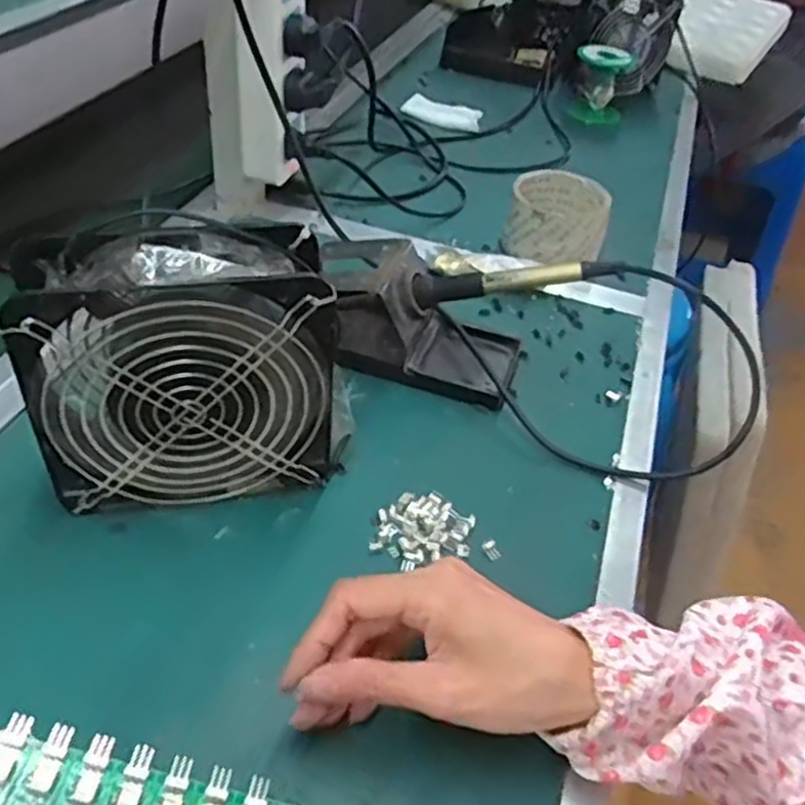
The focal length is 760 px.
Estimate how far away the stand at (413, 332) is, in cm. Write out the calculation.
Endpoints: (336, 291), (519, 344)
Actual span ≈ 13.1 cm
Span in the image = √((519 - 336)² + (344 - 291)²) = 191 px
Depth = focal length × actual span / span in the image = 760 × 13.1 / 191 = 52.1 cm
